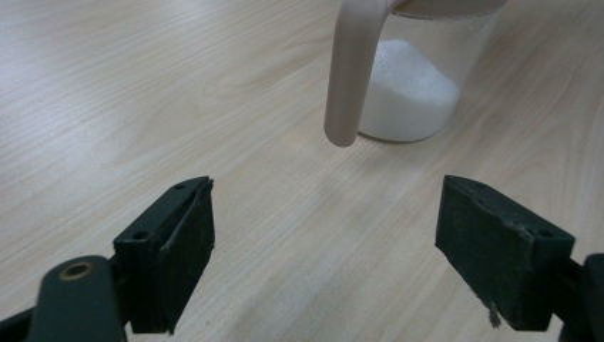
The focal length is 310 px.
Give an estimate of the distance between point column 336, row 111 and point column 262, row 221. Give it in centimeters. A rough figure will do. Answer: 6 cm
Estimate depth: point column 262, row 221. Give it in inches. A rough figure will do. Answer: The depth is 6 in.
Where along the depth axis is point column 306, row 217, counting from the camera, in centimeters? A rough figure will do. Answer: About 16 cm.
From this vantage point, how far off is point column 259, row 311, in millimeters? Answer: Roughly 128 mm from the viewpoint.
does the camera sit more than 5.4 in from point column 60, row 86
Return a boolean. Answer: true
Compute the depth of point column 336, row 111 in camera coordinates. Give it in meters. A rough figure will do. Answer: Depth: 0.14 m.
